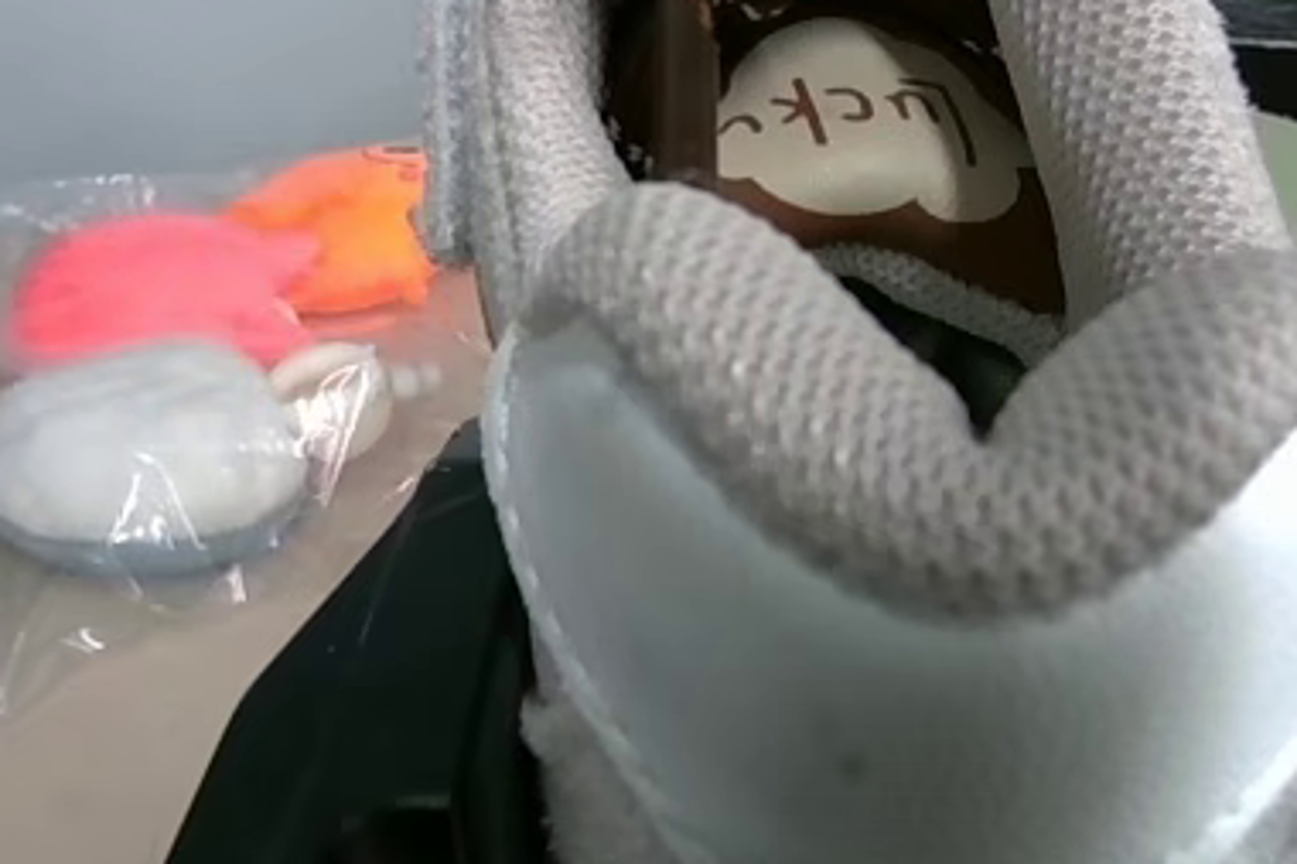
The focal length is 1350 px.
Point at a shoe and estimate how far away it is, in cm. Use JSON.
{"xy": [940, 486], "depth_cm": 5.6}
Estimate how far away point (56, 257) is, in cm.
43.3
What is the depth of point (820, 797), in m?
0.058
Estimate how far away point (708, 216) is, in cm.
6.1
